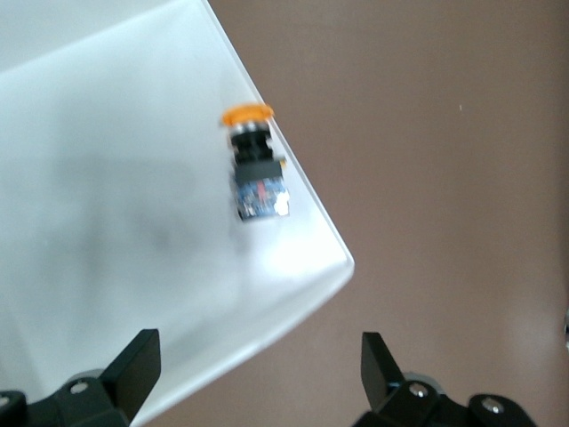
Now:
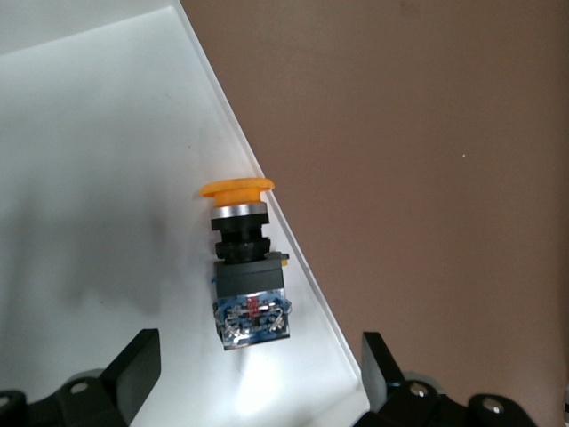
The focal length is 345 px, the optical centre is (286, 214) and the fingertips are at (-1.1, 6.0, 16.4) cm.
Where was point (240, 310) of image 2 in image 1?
[252, 193]
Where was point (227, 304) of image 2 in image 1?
[243, 193]
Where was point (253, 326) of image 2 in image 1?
[262, 205]
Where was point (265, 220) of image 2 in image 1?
[268, 135]
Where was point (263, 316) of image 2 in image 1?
[269, 198]
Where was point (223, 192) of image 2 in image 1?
[237, 115]
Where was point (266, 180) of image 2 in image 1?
[266, 107]
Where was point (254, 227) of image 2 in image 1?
[260, 139]
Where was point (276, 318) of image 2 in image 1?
[279, 200]
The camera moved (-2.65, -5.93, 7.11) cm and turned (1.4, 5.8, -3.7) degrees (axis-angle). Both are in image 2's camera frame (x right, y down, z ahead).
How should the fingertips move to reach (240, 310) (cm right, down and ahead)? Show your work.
Match in image 1: (252, 193)
Lens distortion: small
With the camera's turn undone = (252, 193) rotated by (-1.4, -5.8, 3.7) degrees = (218, 198)
Disparity in y = 198 - 310 = -112 px
Pixels from centre = 198 - 214 = -16 px
Depth = (focal length × move down - pixels from centre × move ahead) / disparity = (345 × (-5.93) - (-16) × 7.11) / (-112) = (-2045.85 - (-113.76)) / (-112) = -1932.09 / (-112) = 17.3 cm
Right of the camera = (x - centre x) × depth / focal length = (240 - 286) × 17.3 / 345 = -2.3 cm
Down from the camera = (y - centre y) × depth / focal length = (310 - 214) × 17.3 / 345 = 4.8 cm
From the fingertips = (right, down, depth) - fingertips = (-2.3, 4.8, 17.3) - (-1.1, 6.0, 16.4) = (-1.2, -1.2, 0.9) cm
Is that point where the fingertips would close? maybe
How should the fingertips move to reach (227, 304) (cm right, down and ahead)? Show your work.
Match in image 1: (243, 193)
Lens distortion: small
With the camera's turn undone = (243, 193) rotated by (-1.4, -5.8, 3.7) degrees = (208, 197)
Disparity in y = 197 - 304 = -107 px
Pixels from centre = 197 - 214 = -17 px
Depth = (focal length × move down - pixels from centre × move ahead) / disparity = (345 × (-5.93) - (-17) × 7.11) / (-107) = (-2045.85 - (-120.87)) / (-107) = -1924.98 / (-107) = 18.0 cm
Right of the camera = (x - centre x) × depth / focal length = (227 - 286) × 18.0 / 345 = -3.1 cm
Down from the camera = (y - centre y) × depth / focal length = (304 - 214) × 18.0 / 345 = 4.7 cm
From the fingertips = (right, down, depth) - fingertips = (-3.1, 4.7, 18.0) - (-1.1, 6.0, 16.4) = (-2.0, -1.3, 1.6) cm
Is that point where the fingertips would close? no
